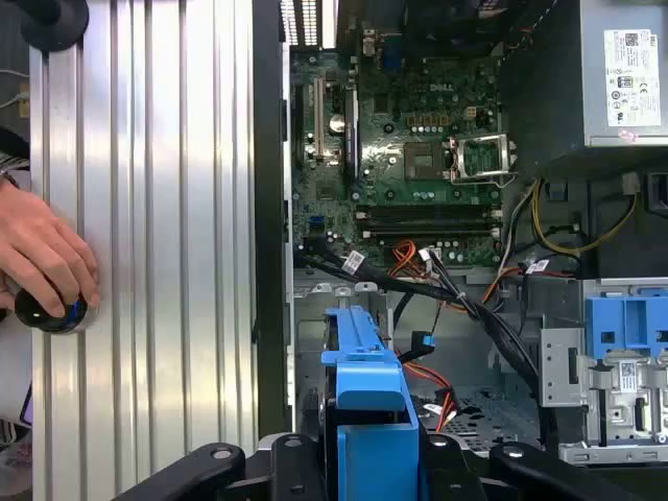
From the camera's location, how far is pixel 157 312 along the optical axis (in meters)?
0.476

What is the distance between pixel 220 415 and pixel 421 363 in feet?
0.783

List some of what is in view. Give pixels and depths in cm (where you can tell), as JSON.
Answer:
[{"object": "round button", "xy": [47, 311], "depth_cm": 41.3}, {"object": "thin red cable", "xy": [430, 378]}]

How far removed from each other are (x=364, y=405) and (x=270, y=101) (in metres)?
0.253

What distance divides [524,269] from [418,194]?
0.449ft

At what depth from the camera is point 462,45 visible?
0.413 m

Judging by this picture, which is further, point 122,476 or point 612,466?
point 122,476

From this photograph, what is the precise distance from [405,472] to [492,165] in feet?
1.386

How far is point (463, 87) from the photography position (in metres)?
0.466

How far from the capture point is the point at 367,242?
1.507ft

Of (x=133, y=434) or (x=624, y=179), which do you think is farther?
(x=133, y=434)

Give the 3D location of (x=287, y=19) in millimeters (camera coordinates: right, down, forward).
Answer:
(-44, -237, 413)

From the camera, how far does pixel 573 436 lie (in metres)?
0.332

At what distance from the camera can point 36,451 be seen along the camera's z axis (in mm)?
470

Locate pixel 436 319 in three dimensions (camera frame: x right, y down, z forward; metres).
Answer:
(0.121, 0.075, 0.477)

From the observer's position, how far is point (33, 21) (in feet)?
1.529

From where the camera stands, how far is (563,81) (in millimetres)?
354

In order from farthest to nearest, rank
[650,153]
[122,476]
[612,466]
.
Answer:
[122,476] > [650,153] > [612,466]
